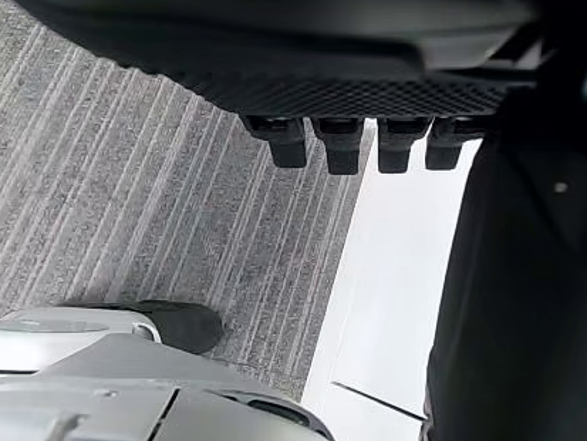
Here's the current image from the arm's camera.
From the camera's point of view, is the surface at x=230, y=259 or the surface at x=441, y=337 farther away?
The surface at x=230, y=259.
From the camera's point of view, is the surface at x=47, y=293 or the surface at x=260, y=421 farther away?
The surface at x=47, y=293.
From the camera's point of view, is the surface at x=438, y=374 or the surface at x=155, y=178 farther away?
The surface at x=155, y=178.
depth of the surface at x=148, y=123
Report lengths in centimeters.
63.1cm.
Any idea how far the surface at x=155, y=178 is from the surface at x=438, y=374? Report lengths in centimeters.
59.2cm.
